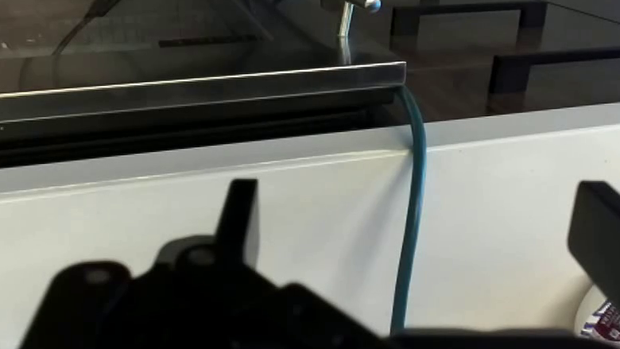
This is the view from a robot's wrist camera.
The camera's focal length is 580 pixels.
Give me the range from the camera to the spot at (x=180, y=231). Use cm. Answer: 35.8 cm
Looking at this photo, what's the depth of the spot at (x=18, y=133)? Use cm. Answer: 35.3 cm
Please tell me whether the spot at (x=409, y=296) or the spot at (x=99, y=23) is farther from the camera. Answer: the spot at (x=99, y=23)
What's the depth to the spot at (x=61, y=238)? Use cm. Answer: 33.7 cm
Please give distance of the spot at (x=67, y=256) from the spot at (x=99, y=23). Use cm. Answer: 24.9 cm
Roughly how far is the spot at (x=180, y=231) from the spot at (x=18, y=133) in the actual scene? Use cm. Answer: 11.6 cm
